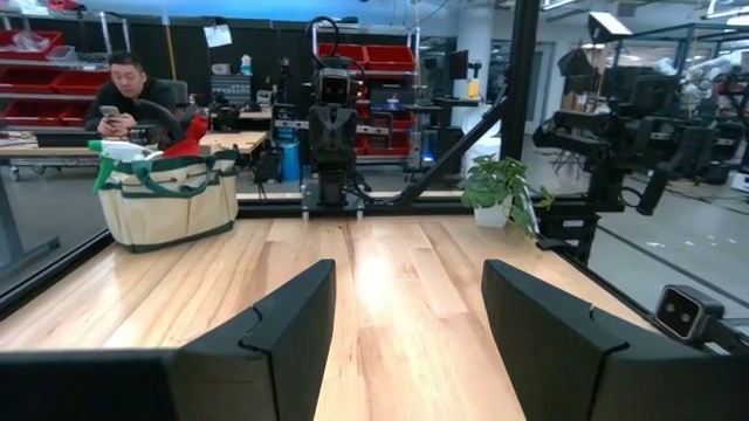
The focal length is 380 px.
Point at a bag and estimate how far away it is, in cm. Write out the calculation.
Location: (167, 197)
Edge pixels: (166, 158), (176, 242)
Apparent span = √((176 − 166)² + (242 − 158)²) = 85 px
Actual span ≈ 13.4 cm
Depth = focal length × actual span / apparent span = 380 × 13.4 / 85 = 59.9 cm
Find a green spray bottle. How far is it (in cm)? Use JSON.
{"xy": [115, 151], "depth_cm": 54.3}
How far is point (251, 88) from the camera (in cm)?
467.6
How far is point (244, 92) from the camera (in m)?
4.678
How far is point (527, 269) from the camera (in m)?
0.560
